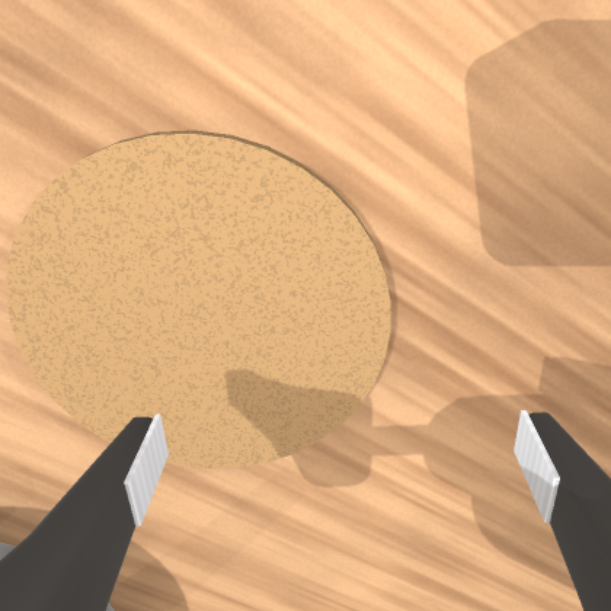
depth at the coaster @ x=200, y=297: 124 millimetres
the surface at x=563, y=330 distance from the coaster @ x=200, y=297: 91 millimetres
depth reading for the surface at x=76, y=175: 112 millimetres
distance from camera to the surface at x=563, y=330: 132 millimetres
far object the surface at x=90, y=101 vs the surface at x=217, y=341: the surface at x=217, y=341
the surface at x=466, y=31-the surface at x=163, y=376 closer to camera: the surface at x=466, y=31
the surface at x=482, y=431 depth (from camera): 147 millimetres
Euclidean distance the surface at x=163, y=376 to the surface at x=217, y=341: 17 millimetres
